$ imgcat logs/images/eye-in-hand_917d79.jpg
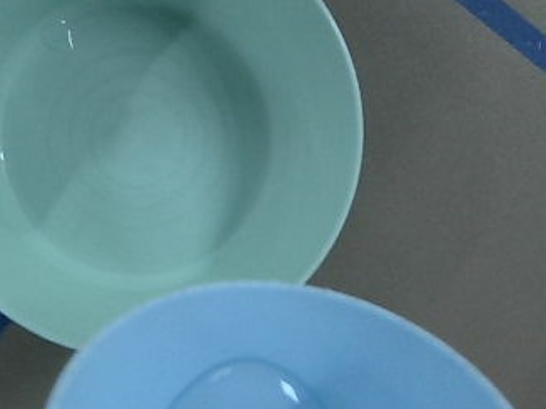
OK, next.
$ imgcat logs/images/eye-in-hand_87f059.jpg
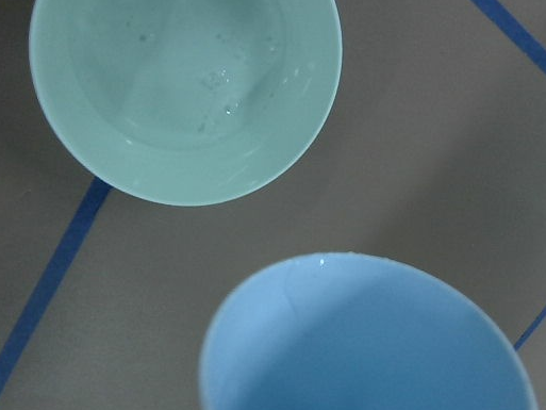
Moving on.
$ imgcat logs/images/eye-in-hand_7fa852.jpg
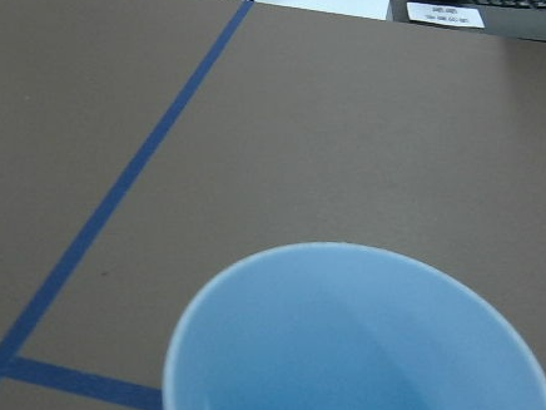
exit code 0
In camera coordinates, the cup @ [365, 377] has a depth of 17.2 cm.
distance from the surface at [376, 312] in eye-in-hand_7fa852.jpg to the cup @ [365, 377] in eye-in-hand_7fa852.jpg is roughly 2.0 cm
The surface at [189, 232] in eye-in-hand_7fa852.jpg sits 31.5 cm from the camera.
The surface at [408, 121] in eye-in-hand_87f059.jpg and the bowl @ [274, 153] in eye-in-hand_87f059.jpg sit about 9.9 cm from each other.
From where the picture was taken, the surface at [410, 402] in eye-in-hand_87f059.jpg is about 15.1 cm away.
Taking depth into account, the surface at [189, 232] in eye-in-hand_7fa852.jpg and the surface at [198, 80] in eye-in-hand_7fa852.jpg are 16.1 cm apart.
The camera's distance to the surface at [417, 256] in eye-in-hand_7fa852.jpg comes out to 31.0 cm.
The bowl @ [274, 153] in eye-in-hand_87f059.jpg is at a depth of 23.4 cm.
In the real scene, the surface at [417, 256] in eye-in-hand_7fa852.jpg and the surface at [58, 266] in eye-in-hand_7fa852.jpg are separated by 18.6 cm, point to point.
